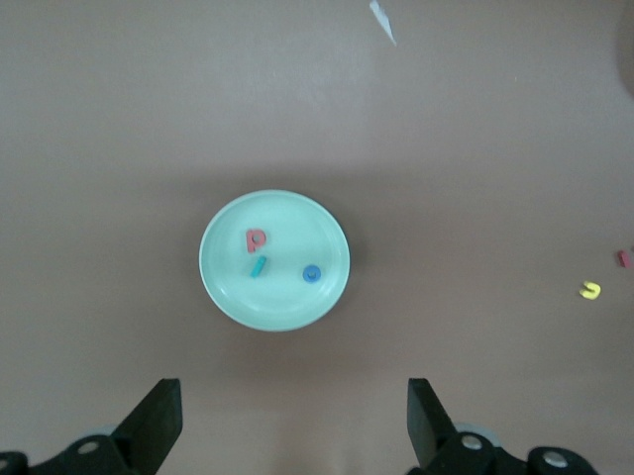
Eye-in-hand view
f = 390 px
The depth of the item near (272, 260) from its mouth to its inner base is 0.02 meters.
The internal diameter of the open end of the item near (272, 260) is 0.19 meters.
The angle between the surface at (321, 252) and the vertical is 83 degrees.
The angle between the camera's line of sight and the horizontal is 73 degrees.
